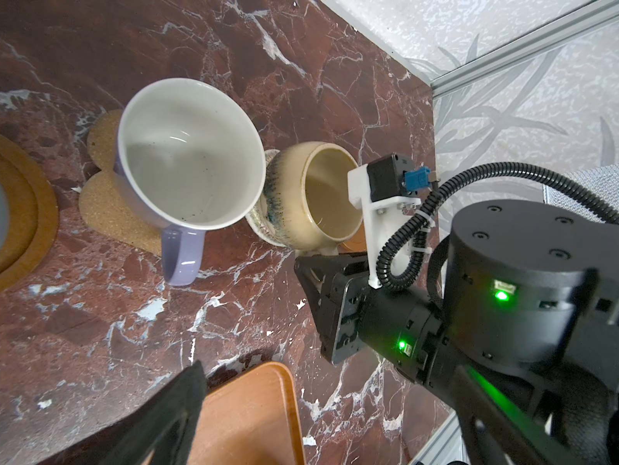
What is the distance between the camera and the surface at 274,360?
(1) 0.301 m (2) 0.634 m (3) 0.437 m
1
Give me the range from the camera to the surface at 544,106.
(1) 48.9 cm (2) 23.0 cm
1
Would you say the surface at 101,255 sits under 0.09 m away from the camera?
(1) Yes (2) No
2
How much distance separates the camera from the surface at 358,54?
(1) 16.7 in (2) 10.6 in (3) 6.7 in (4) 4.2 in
1
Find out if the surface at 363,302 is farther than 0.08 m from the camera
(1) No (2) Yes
2
